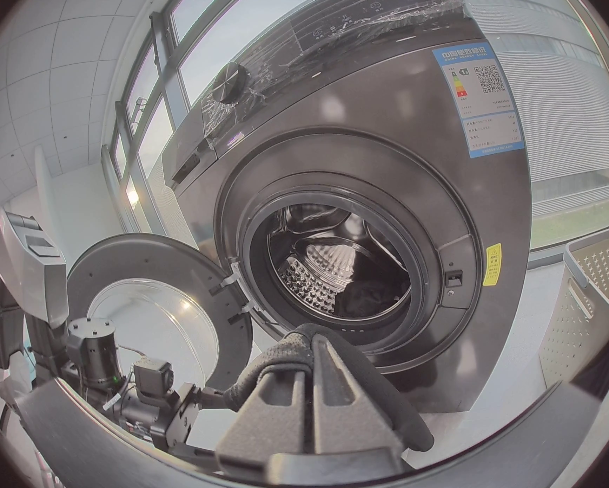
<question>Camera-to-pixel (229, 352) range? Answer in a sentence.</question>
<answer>The camera's distance to pixel (229, 352) comes out to 14.4 inches.</answer>
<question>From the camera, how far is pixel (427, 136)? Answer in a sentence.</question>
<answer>The range from the camera to pixel (427, 136) is 5.4 inches.</answer>
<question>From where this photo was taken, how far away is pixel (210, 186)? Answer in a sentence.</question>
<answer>In camera coordinates, pixel (210, 186) has a depth of 11.7 inches.</answer>
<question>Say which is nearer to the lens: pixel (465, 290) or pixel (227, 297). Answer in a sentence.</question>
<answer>Of pixel (465, 290) and pixel (227, 297), the lower depth value goes to pixel (465, 290).</answer>
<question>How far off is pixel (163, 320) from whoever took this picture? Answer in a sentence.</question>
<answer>As far as I can tell, pixel (163, 320) is 11.1 inches from the camera.</answer>
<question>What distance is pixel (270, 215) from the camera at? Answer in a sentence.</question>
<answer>The camera sees pixel (270, 215) at a depth of 11.1 inches.</answer>
